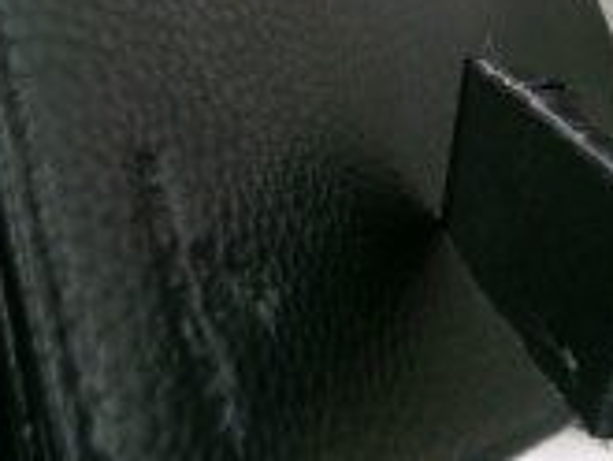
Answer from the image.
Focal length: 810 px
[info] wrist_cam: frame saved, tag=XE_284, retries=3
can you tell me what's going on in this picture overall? it's a blurry close-up of something black that looks like leather, with a grainy surface and a long scuff or crease running down it. a flat black piece with a frayed edge sticks out on the right, and there's a bit of white in the bottom right corner.
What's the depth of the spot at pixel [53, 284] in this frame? 6.9 cm
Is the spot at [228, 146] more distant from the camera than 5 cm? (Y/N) Y
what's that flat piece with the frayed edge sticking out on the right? looks like a black flap or strap
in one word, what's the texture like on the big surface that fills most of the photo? pebbled
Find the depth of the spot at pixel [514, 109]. 10.4 cm
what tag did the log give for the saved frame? XE_284
